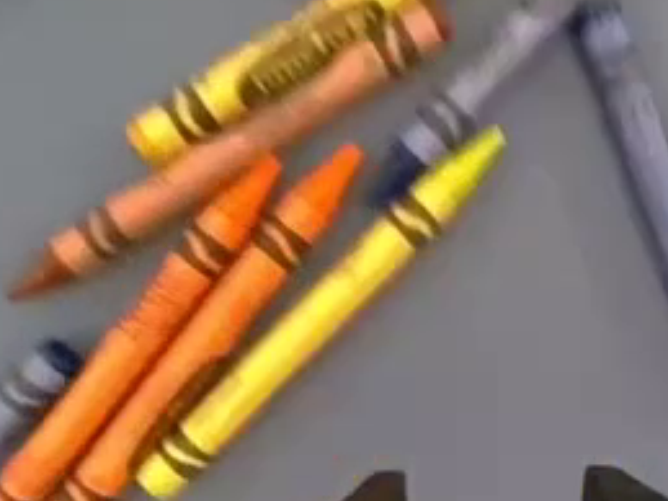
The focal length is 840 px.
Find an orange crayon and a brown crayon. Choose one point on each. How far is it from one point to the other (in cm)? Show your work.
Orange crayon: pixel (137, 339), depth ≈ 15.1 cm
Brown crayon: pixel (406, 37), depth ≈ 14.6 cm
Offset across the image ≈ 7.1 cm
Depth offset = 15.1 - 14.6 = 0.5 cm
Total distance = √(offset across the image² + depth offset²) = √(7.1² + 0.5²) = 7.1 cm
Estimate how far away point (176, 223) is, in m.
0.15
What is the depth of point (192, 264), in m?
0.15
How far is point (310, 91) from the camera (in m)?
0.15
